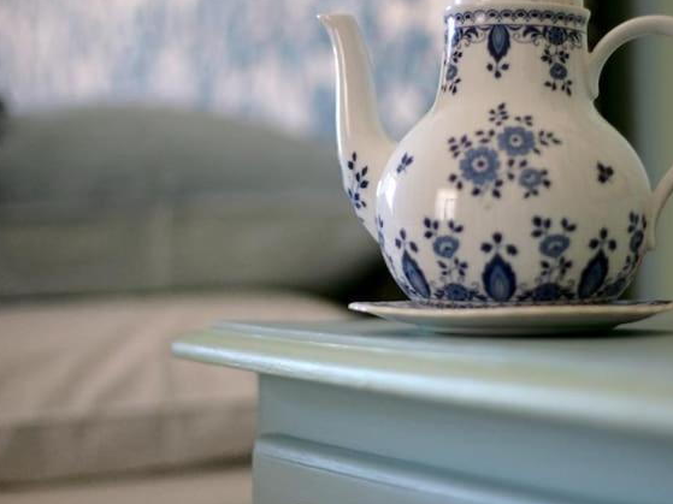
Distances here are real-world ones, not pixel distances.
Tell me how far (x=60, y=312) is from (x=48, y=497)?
0.55 feet

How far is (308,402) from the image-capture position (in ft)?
1.75

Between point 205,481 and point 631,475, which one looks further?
point 205,481

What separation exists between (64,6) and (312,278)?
1257 mm

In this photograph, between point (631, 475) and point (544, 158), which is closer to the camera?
point (631, 475)

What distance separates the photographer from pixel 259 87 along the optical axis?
4.64 ft

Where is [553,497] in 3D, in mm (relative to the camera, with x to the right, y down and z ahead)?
(74, 83, 397)

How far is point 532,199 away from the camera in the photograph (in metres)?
0.47

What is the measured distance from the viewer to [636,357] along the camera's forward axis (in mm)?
397

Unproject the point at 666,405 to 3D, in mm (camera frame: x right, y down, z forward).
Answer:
(91, 43, 320)

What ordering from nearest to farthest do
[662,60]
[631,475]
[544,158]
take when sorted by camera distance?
[631,475] → [544,158] → [662,60]

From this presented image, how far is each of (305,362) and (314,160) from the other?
2.07ft

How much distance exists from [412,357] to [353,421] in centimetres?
9

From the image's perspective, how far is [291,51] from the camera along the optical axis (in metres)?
1.34

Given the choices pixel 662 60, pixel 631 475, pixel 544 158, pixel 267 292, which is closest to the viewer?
pixel 631 475

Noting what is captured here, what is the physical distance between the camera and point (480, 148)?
18.9 inches

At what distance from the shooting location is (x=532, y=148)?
1.56ft

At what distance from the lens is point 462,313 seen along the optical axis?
18.3 inches

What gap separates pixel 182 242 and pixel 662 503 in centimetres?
71

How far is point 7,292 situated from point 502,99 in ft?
2.02

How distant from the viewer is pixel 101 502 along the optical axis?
0.85m

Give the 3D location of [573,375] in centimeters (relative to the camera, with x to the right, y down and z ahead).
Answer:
(7, 4, 36)
